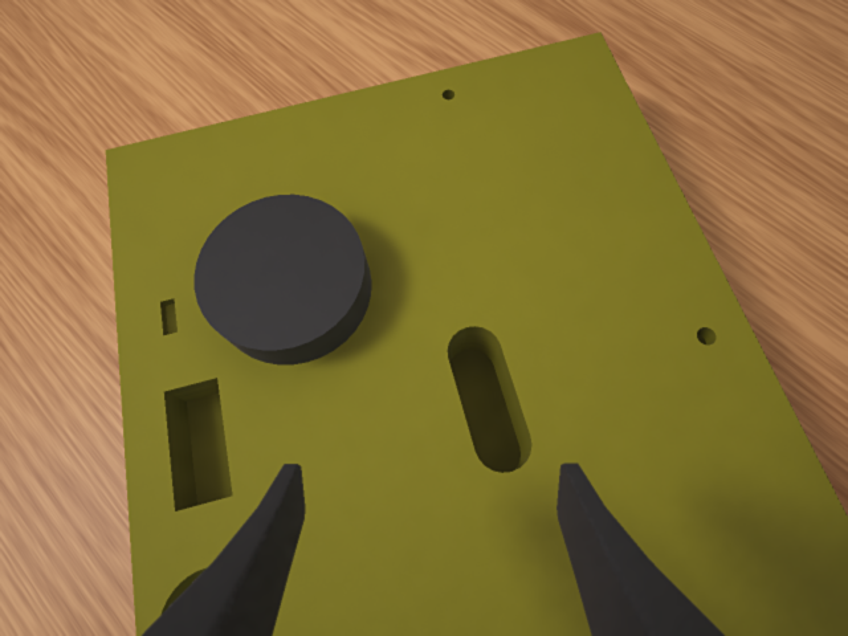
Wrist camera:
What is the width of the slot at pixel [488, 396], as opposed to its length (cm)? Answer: 1.5 cm.
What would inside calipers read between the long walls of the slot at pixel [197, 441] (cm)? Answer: 1.5 cm.
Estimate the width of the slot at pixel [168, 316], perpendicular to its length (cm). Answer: 0.4 cm.
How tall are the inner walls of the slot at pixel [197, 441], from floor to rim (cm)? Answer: 1.4 cm.
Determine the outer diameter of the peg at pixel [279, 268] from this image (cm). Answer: 4.6 cm.
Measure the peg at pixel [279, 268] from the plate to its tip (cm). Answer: 1.4 cm.
